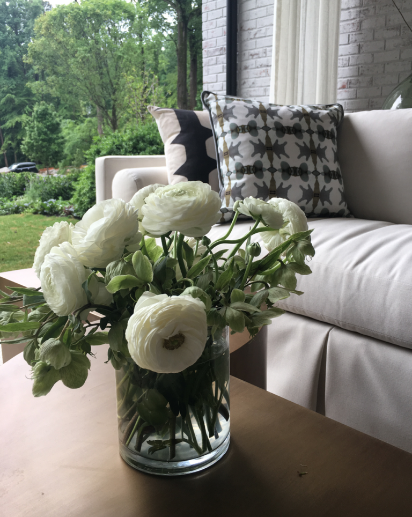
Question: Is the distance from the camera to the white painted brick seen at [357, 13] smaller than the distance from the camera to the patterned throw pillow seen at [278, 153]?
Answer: no

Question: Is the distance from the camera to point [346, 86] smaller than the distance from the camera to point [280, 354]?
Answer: no

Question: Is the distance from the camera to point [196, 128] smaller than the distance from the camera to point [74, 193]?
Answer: yes

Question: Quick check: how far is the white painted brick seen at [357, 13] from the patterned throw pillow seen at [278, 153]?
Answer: 5.3 ft

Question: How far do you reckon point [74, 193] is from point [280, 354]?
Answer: 10.0 ft

